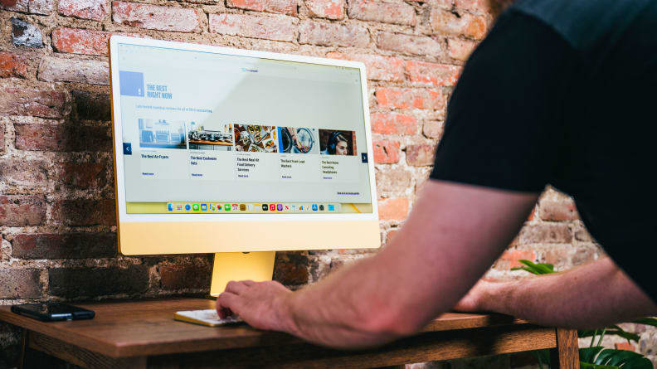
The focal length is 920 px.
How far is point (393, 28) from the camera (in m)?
2.217
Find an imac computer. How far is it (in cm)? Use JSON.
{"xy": [239, 155], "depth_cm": 172.9}
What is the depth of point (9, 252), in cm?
176.1
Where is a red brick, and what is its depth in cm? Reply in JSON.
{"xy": [64, 245], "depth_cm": 180.8}
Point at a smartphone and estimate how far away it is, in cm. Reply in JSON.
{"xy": [52, 312], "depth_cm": 143.5}
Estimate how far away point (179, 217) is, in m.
1.653
